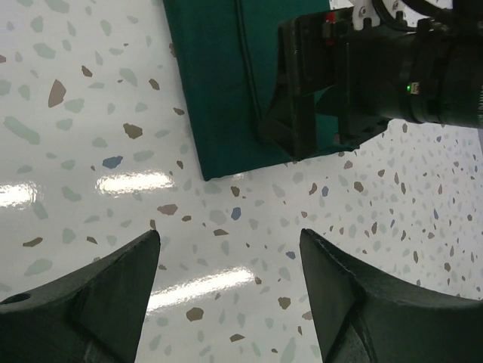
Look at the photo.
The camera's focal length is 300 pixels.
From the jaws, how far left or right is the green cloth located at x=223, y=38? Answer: Left: 17 mm
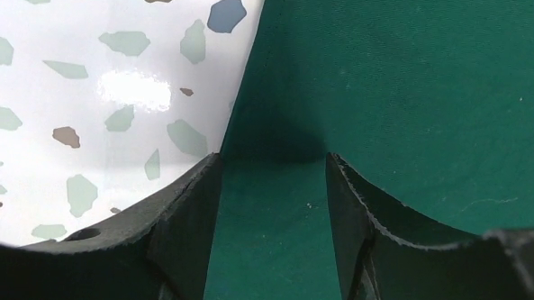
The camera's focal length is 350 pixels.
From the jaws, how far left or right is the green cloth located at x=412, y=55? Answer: Right: 59 mm
